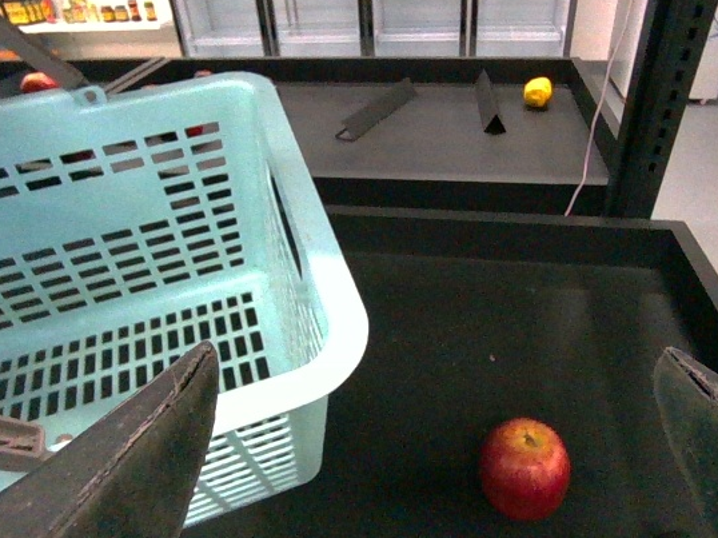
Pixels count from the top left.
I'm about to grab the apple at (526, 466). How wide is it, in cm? Best guess: 8.0 cm.
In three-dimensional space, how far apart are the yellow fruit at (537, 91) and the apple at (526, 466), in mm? 1027 mm or so.
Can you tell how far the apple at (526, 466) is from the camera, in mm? Somewhere near 453 mm.
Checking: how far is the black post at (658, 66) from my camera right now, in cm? Around 66.6 cm.
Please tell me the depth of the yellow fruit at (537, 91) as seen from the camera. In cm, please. Around 128.1 cm.
